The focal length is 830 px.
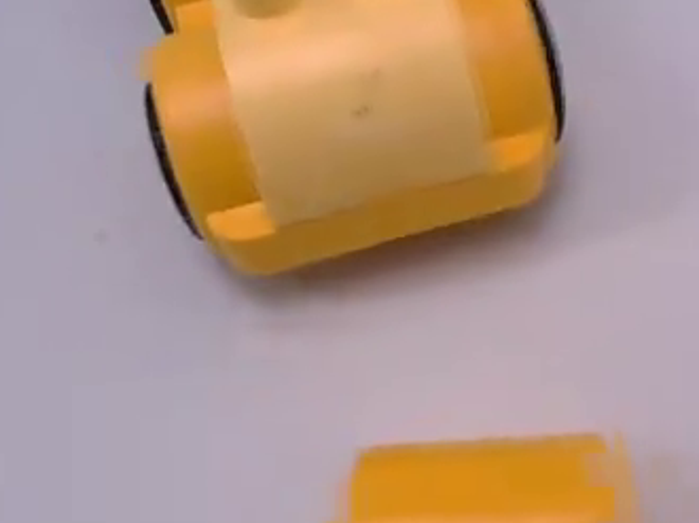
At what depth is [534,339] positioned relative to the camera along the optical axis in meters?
0.126

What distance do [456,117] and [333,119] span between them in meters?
0.017

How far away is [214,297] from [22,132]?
0.062m

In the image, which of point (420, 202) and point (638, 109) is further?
point (638, 109)

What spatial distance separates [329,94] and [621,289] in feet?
0.177

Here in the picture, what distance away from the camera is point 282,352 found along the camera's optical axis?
0.441ft

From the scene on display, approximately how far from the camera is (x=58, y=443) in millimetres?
133

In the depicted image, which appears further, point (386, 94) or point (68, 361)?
point (68, 361)

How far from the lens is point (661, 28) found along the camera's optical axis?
0.158m

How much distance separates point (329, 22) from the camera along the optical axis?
4.55 inches

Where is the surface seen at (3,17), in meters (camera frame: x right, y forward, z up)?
(-0.075, 0.199, 0.053)

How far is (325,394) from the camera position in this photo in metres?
0.128

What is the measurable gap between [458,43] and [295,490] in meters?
0.067

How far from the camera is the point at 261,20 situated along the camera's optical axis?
118 mm

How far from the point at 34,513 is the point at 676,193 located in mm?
114

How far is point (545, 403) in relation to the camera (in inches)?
4.72

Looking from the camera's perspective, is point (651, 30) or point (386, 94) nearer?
point (386, 94)

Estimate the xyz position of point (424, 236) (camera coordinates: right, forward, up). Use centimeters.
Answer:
(1.3, 14.2, 0.4)

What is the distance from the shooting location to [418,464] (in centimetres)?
8.8

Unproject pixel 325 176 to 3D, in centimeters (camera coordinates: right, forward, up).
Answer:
(-0.3, 11.9, 1.2)

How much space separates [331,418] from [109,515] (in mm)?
36
